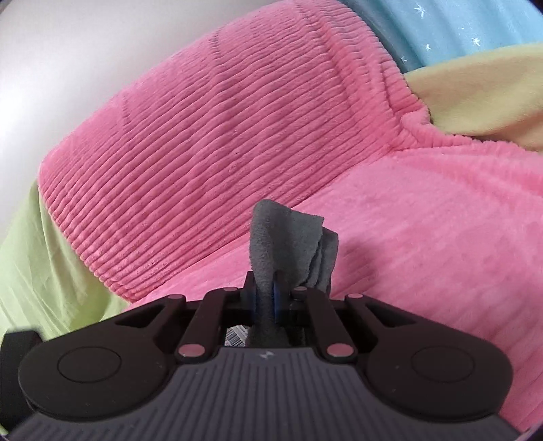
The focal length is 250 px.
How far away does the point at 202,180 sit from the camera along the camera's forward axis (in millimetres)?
478

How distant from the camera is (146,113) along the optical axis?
44.0 cm

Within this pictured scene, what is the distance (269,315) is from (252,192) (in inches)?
16.12

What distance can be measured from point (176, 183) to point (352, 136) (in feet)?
1.215

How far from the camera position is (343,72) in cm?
45.0

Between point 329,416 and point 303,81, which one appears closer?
point 329,416

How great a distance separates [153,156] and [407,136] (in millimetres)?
507

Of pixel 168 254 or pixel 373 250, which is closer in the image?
pixel 373 250

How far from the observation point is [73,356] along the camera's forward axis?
0.139 feet

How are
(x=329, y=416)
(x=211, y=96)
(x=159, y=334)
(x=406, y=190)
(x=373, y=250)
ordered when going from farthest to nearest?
1. (x=211, y=96)
2. (x=406, y=190)
3. (x=373, y=250)
4. (x=159, y=334)
5. (x=329, y=416)

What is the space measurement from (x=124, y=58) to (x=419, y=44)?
0.777 meters

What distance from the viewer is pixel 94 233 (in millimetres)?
470

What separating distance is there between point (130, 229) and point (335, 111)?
0.496m

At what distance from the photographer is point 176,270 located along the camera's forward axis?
51.7 cm

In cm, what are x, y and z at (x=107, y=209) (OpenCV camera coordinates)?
(-33.5, -2.5, 46.1)

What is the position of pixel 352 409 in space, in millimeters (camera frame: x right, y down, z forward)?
(17, 36, 36)

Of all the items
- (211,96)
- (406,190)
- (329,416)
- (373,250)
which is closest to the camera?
(329,416)

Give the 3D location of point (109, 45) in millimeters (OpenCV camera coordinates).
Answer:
(-478, -538, 523)

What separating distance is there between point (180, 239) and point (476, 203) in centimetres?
50.8

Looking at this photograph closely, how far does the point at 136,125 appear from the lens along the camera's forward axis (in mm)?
441

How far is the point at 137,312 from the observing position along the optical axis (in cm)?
7.2

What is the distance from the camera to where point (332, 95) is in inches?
18.38

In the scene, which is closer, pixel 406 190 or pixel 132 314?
pixel 132 314
